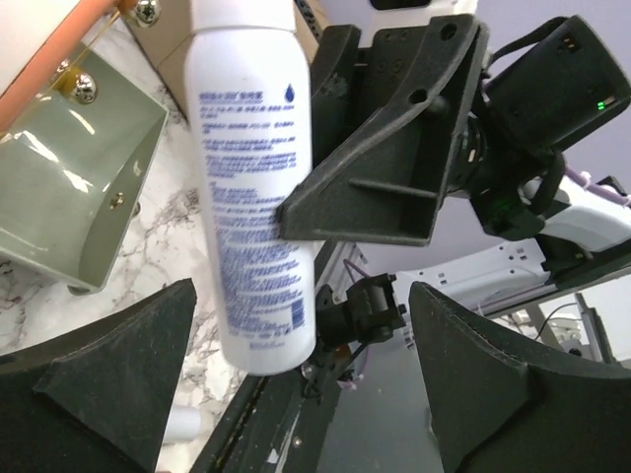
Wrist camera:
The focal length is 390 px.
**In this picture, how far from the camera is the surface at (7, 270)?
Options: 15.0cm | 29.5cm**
29.5cm

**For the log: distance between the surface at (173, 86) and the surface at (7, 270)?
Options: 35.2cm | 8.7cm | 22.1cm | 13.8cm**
35.2cm

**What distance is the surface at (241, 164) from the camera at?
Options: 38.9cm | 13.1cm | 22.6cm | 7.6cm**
13.1cm

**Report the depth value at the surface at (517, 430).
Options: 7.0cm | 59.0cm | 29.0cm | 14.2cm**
7.0cm

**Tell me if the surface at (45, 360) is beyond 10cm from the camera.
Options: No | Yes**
No

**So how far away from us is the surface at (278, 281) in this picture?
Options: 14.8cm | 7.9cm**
14.8cm

